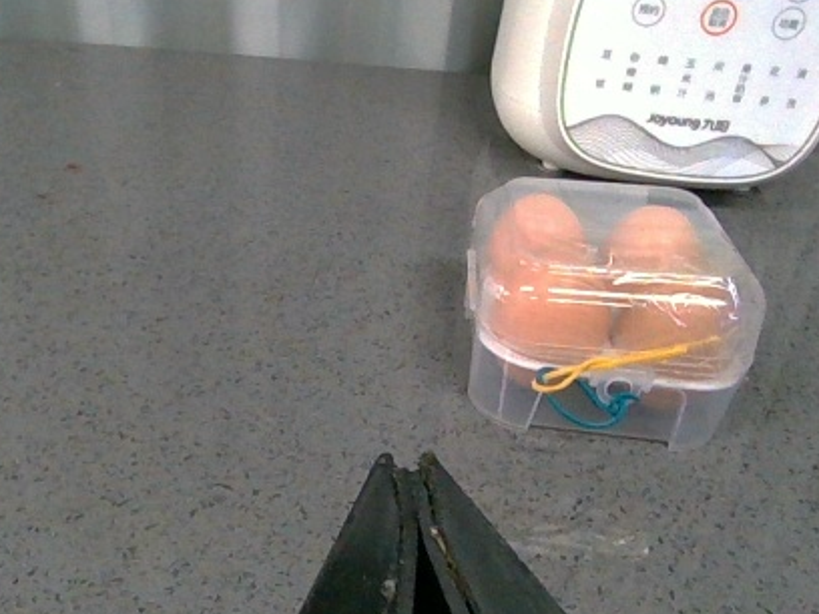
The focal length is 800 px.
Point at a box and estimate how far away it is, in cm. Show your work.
Position in the image: (615, 303)
Edge pixels: (469, 292), (760, 329)
Span in the image = sqrt((760 - 469)^2 + (329 - 292)^2) = 293 px
Physical span: about 10.2 cm
Depth = focal length * physical span / span in the image = 800 * 10.2 / 293 = 27.8 cm
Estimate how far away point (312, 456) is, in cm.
28.6
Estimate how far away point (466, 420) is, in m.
0.308
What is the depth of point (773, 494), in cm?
28.2
